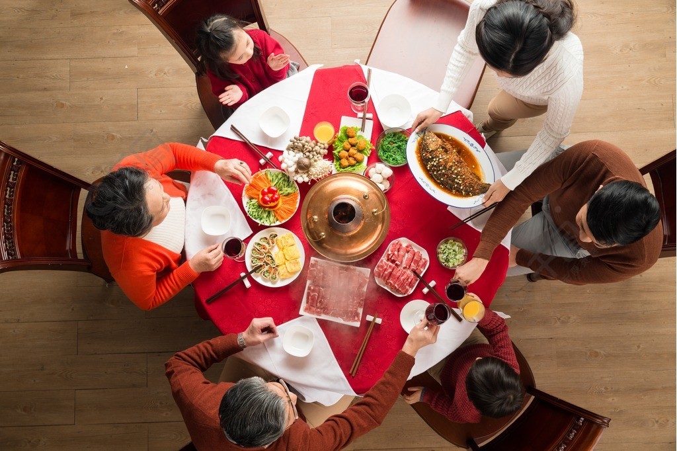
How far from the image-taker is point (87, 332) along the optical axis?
279 cm

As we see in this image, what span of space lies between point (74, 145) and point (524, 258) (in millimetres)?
3107

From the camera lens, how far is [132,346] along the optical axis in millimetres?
2783

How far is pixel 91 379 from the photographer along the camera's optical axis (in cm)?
276

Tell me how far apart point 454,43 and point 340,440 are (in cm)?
215

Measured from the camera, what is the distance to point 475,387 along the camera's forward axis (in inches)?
69.5

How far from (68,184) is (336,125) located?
136 centimetres

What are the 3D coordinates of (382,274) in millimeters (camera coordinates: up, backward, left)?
(-212, -1768, -192)

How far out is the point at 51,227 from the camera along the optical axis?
1.93 metres

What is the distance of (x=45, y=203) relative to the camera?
1924 millimetres

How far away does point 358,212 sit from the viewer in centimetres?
153

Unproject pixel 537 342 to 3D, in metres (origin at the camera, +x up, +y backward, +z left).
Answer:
(-0.80, -2.78, -1.37)

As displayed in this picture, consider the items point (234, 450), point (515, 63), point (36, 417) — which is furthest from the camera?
point (36, 417)

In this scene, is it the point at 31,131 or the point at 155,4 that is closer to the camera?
the point at 155,4

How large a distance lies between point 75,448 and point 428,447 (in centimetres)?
237

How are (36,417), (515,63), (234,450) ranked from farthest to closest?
(36,417)
(234,450)
(515,63)

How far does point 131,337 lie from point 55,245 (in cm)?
110

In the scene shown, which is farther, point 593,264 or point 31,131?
point 31,131

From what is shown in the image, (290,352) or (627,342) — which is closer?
(290,352)

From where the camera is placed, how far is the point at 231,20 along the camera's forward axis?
6.31ft

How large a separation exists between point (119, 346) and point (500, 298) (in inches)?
104

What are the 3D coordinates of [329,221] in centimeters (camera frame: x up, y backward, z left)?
(2, -153, 3)

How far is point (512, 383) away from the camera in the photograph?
5.74ft
